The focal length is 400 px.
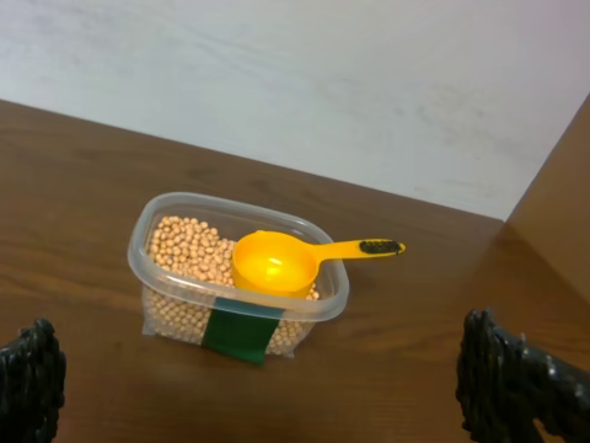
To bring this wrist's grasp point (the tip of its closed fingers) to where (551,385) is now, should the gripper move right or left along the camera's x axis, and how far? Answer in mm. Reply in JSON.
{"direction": "right", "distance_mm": 52}

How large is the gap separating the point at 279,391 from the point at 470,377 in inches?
8.47

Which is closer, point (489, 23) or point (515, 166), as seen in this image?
point (489, 23)

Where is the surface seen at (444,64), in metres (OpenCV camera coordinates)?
(0.214, -0.227, 0.598)

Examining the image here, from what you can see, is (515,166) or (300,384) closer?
(300,384)

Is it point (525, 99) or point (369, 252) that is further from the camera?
point (525, 99)

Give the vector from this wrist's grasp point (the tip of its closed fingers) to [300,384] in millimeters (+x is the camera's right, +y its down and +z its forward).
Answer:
(14, 85, 201)

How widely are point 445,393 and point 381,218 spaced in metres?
0.298

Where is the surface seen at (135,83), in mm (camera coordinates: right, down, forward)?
(-220, -191, 528)

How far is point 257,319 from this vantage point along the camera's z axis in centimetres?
26.4

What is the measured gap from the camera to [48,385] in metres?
0.086

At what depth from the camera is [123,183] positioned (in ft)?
1.459

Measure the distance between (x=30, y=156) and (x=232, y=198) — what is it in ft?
0.790

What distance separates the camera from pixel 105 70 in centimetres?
51.2

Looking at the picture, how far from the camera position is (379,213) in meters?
0.608

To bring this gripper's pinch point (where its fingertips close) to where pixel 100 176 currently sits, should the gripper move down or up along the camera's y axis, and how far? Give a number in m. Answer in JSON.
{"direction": "up", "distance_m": 0.086}

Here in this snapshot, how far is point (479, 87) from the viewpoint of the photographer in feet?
2.062

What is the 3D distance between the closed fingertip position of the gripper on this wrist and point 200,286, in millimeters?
156

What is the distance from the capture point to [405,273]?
480mm

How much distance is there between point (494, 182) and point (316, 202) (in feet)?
1.173

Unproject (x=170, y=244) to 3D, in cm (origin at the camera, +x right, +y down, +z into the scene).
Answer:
(-9.5, 1.7, 29.5)

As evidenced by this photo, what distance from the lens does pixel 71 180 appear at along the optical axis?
1.373ft

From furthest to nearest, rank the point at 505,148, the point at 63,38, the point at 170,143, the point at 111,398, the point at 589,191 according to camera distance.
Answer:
the point at 505,148 → the point at 589,191 → the point at 170,143 → the point at 63,38 → the point at 111,398

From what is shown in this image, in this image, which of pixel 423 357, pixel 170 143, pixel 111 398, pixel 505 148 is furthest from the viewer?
pixel 505 148

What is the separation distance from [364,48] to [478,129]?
240mm

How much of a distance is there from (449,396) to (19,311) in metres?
0.333

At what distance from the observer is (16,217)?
13.50 inches
